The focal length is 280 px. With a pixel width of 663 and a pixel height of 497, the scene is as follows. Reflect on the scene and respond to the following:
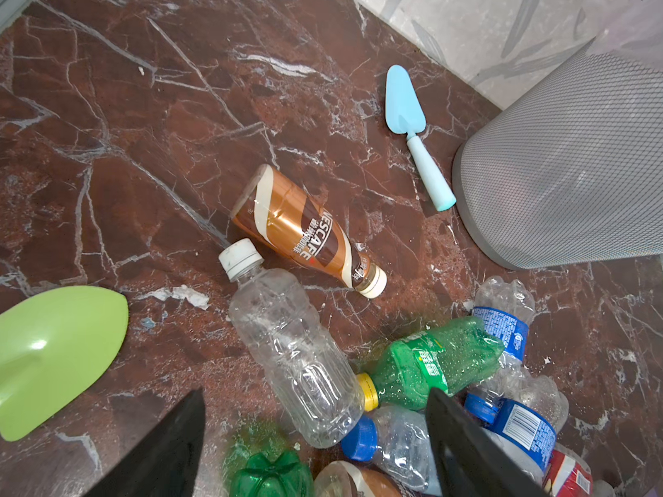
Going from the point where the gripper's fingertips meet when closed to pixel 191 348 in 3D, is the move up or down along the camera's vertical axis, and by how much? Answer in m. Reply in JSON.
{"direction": "down", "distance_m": 0.029}

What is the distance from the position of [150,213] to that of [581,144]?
0.418m

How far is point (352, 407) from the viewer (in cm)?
21.7

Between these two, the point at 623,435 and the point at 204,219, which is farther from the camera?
the point at 623,435

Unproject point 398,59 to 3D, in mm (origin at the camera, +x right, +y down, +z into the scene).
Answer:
(103, -276, 442)

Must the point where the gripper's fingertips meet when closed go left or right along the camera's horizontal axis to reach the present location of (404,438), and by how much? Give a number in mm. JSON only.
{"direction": "right", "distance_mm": 67}

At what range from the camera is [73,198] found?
0.711 ft

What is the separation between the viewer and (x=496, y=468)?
64 millimetres

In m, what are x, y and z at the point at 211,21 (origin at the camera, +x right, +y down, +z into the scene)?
(-0.139, -0.246, 0.313)

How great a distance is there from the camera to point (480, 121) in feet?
1.637

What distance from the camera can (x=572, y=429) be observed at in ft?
1.351

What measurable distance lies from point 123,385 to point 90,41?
0.965 ft

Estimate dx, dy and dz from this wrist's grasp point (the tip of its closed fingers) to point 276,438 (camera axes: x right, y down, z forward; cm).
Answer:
(-4.2, 10.5, 14.8)

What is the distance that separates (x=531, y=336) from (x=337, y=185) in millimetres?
349

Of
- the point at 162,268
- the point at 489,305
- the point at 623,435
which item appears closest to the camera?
the point at 162,268

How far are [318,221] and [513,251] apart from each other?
0.299 m

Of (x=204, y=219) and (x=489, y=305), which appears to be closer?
(x=204, y=219)

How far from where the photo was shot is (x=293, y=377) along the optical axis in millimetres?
206

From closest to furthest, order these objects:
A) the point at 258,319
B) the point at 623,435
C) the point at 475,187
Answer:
1. the point at 258,319
2. the point at 475,187
3. the point at 623,435

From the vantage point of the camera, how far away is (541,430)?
0.302 m

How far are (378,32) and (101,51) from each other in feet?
1.218

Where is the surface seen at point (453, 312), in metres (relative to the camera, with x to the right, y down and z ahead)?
(0.153, 0.076, 0.366)

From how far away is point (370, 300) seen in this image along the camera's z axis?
318 mm

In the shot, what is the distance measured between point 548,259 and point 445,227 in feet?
0.448

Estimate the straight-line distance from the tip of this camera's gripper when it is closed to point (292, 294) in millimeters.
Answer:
130

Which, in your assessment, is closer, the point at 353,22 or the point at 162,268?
the point at 162,268

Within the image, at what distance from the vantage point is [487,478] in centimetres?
6.4
